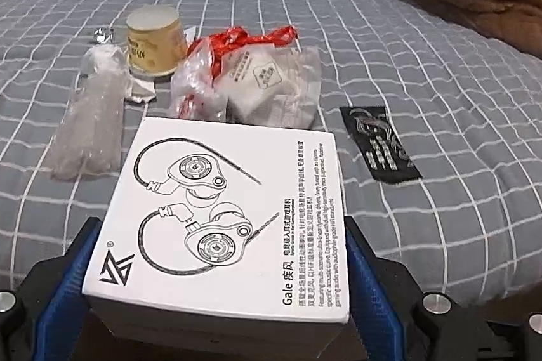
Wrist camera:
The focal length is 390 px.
[request] Which side of the yellow cup is the black wrapper on, left or right?
[reply] right
[request] After exchanging the two side halves of this picture, would the right half contain the black wrapper?
[reply] no
[request] A hand reaching in from which edge of the photo is more likely to knock the yellow cup, left or right?
[reply] left
